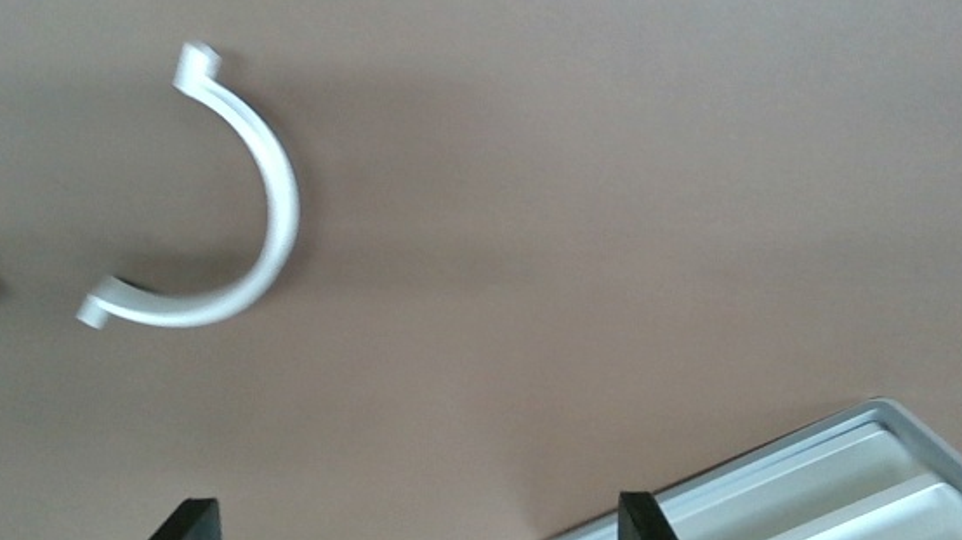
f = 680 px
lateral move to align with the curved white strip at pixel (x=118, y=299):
21 centimetres to the left.
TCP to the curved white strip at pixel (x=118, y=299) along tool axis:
27 centimetres.
